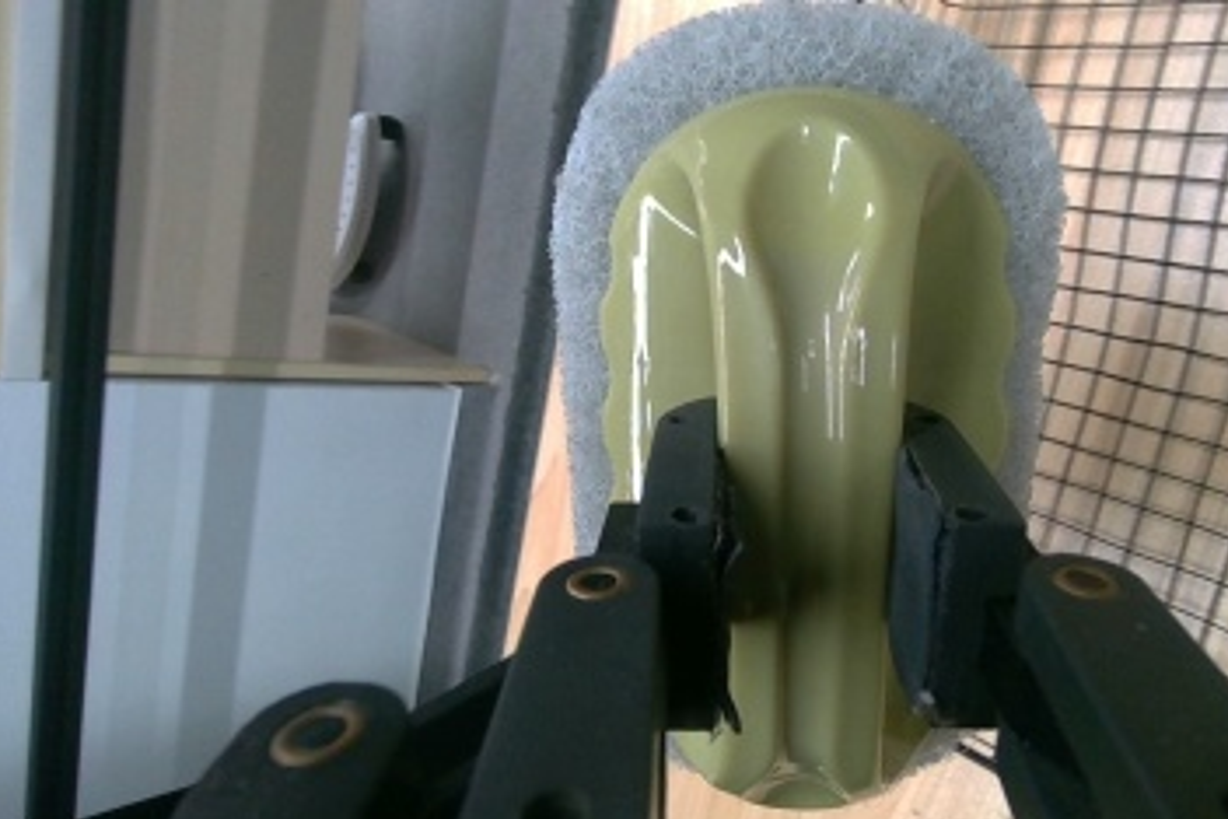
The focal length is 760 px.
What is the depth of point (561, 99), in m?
1.31
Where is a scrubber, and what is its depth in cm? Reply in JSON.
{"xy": [809, 201], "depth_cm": 8.7}
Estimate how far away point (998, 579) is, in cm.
7.9
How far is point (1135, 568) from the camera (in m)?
0.25
